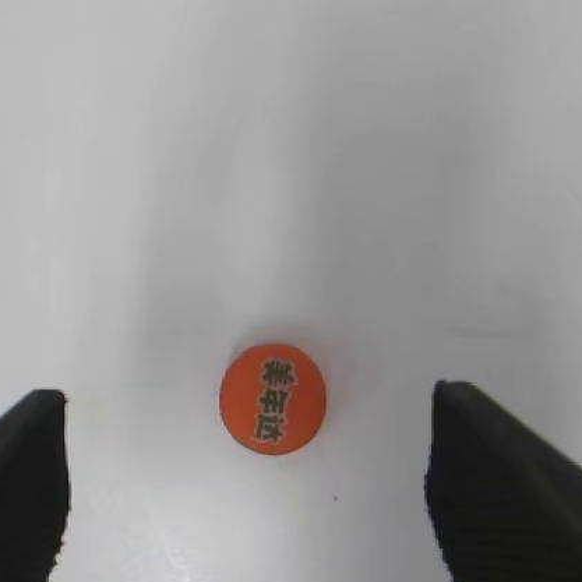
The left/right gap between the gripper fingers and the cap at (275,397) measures 0.007m right.
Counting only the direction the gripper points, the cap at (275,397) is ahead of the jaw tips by 0.045m.
